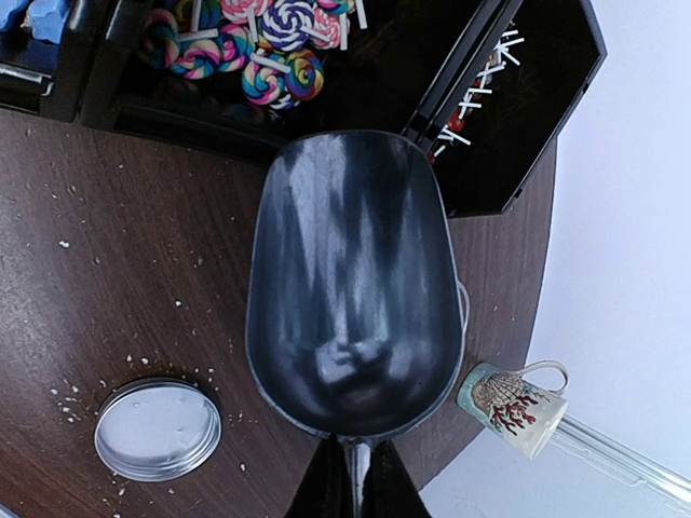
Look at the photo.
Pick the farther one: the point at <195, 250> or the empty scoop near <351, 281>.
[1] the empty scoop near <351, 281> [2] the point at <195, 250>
[2]
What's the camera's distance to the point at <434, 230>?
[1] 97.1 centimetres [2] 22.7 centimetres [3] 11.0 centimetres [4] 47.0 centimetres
[3]
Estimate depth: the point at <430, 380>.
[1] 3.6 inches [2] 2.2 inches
[1]
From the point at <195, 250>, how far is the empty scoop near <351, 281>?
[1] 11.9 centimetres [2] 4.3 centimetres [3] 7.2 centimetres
[1]
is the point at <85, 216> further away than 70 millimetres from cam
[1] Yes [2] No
[1]
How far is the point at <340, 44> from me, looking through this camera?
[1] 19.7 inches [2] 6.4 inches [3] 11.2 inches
[2]
